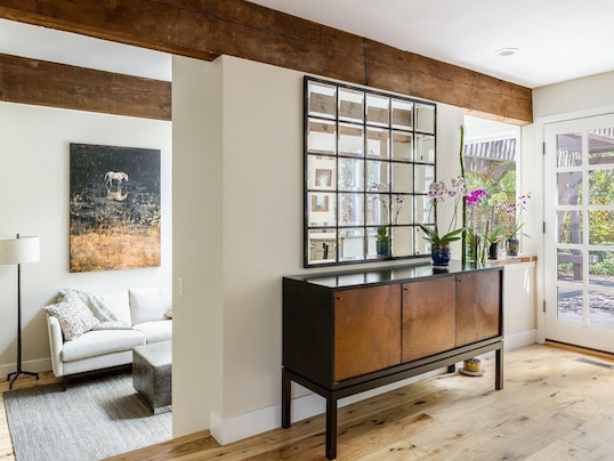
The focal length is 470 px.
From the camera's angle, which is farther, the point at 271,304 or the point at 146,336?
the point at 146,336

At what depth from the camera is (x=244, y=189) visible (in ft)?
8.48

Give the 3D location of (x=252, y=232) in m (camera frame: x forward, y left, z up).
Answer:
(2.61, 0.31, -0.01)

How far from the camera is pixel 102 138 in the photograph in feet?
15.5

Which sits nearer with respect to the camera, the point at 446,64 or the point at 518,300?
the point at 446,64

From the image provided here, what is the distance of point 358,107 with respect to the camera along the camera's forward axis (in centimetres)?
312

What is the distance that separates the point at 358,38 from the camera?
314cm

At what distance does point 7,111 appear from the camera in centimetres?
425

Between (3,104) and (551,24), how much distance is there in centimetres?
453

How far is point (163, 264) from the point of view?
16.9 feet

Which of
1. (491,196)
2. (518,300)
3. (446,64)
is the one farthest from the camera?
(491,196)

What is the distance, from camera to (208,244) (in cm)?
265

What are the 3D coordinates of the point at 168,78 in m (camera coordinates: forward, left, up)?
(4.45, 1.34, 1.47)

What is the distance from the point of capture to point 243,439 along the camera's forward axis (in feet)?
8.37

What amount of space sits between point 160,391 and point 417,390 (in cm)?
197

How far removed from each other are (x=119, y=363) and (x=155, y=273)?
3.70ft

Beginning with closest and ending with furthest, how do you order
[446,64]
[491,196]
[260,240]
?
[260,240], [446,64], [491,196]

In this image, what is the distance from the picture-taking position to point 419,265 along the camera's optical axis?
339 centimetres

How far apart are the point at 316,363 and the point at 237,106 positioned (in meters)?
1.45

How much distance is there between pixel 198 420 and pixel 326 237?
1.37m

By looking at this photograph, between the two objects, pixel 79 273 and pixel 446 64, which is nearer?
pixel 446 64

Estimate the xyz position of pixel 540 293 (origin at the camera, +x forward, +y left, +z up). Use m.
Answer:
(4.59, -2.24, -0.61)

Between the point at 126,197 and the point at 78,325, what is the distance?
4.61 ft
